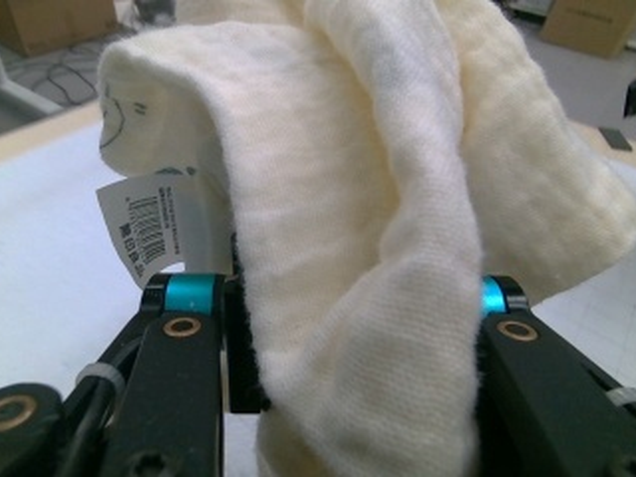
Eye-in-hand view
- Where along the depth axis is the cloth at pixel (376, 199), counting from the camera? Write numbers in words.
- Nine centimetres.
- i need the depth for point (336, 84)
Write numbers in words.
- Nine centimetres.
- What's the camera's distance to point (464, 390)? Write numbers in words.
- Seven centimetres.
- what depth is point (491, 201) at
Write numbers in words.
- Ten centimetres.
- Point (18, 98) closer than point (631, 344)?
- No.
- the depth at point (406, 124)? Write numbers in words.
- Eight centimetres.
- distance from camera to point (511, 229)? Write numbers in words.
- Ten centimetres.
